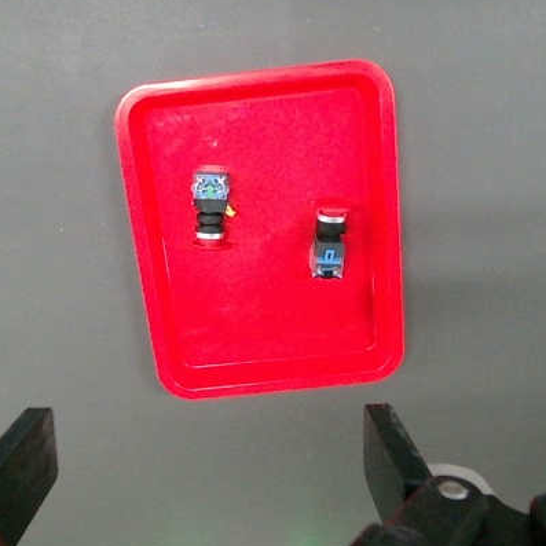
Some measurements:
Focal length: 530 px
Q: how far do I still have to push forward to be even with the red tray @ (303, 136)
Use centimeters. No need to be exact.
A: ~38 centimeters
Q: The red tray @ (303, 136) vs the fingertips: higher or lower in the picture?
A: higher
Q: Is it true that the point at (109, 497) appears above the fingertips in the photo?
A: no
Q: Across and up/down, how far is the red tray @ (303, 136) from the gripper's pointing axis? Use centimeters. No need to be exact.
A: right 7 centimeters; up 13 centimeters
